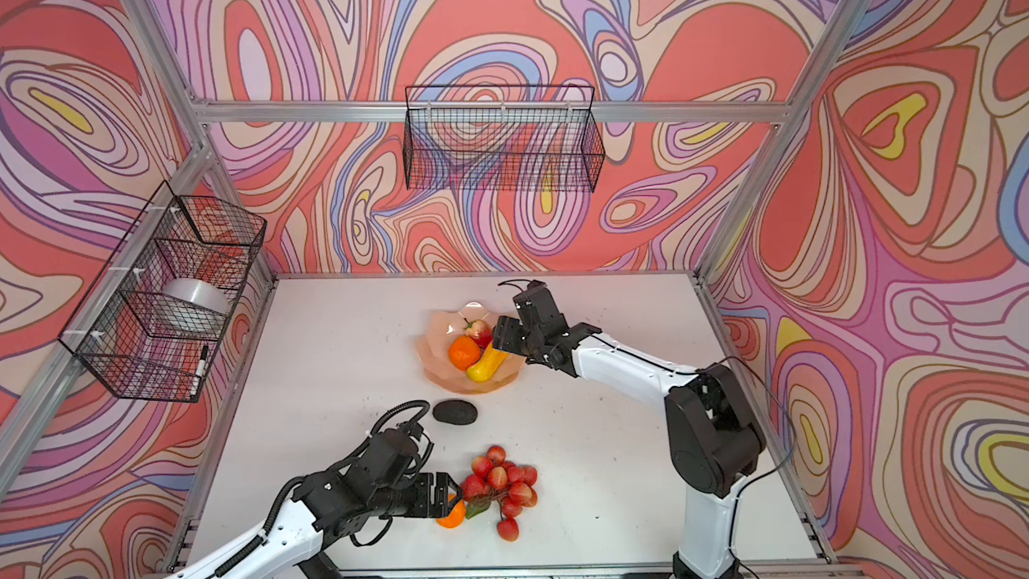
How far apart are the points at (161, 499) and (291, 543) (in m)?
0.484
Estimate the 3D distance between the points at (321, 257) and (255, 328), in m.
0.252
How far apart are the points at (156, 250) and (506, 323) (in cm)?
62.1
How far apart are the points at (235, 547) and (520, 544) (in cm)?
49.9
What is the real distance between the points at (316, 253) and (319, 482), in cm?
77.9
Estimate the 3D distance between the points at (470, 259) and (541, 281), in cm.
39.5
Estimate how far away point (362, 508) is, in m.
0.590
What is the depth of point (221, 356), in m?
1.048
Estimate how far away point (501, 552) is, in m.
0.797
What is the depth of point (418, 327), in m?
1.123
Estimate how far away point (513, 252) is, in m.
1.239
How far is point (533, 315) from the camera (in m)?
0.760
